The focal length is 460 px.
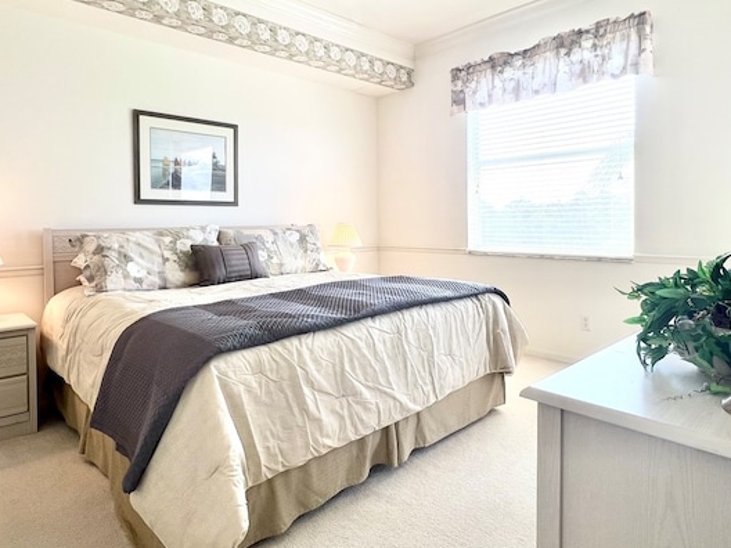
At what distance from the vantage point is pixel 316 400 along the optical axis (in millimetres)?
1733

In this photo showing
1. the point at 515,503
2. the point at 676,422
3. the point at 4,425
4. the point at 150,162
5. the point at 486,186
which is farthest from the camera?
the point at 486,186

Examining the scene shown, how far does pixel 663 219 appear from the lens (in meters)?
3.22

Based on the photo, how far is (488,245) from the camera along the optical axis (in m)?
4.19

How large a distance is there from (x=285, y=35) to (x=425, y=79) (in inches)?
59.6

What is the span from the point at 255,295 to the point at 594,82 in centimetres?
283

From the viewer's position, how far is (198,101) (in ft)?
11.5

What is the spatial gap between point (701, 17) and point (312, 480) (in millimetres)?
3553

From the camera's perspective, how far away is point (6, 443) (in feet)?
7.69

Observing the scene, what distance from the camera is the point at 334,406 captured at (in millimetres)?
1797

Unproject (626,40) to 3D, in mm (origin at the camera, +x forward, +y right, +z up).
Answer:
(3187, 1771, 1593)

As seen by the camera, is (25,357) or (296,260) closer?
(25,357)

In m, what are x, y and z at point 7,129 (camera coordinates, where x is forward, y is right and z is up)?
(2.68, -2.20, 0.89)

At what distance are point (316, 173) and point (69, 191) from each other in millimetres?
2146

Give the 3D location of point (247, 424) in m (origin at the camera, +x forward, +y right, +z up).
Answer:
(1.51, -0.39, -0.49)

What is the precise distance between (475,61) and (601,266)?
2.01 m

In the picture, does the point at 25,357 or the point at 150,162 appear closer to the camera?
the point at 25,357

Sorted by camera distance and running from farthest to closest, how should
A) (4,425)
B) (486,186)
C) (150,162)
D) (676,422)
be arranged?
1. (486,186)
2. (150,162)
3. (4,425)
4. (676,422)

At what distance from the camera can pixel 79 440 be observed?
2342mm

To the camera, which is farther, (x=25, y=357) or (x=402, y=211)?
(x=402, y=211)

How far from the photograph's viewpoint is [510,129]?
3.92m

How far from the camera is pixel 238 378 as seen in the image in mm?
1518

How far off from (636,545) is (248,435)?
1.10m
